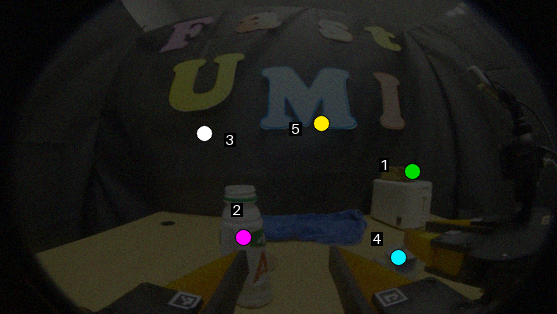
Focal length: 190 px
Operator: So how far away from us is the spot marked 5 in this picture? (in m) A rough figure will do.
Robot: Roughly 0.68 metres.
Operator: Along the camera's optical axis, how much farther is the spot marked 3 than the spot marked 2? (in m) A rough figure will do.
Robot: 0.48 metres behind.
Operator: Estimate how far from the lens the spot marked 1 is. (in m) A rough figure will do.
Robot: Approximately 0.69 metres.
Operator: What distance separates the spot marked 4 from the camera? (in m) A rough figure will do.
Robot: It's 0.18 metres away.
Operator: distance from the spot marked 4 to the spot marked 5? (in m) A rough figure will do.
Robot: ~0.58 metres
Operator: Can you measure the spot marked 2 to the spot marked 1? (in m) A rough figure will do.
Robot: Close to 0.82 metres.
